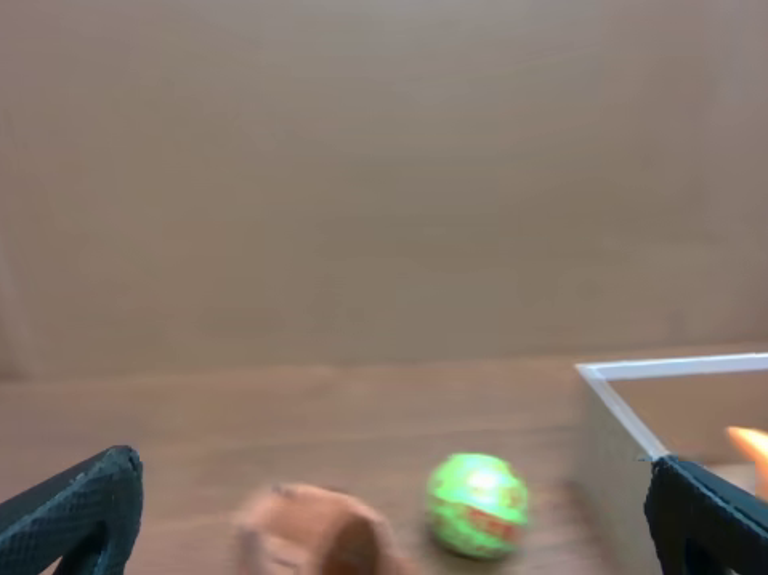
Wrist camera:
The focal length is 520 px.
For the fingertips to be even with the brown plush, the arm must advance 96 mm.
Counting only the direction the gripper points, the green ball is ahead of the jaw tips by 173 mm.
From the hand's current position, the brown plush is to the left.
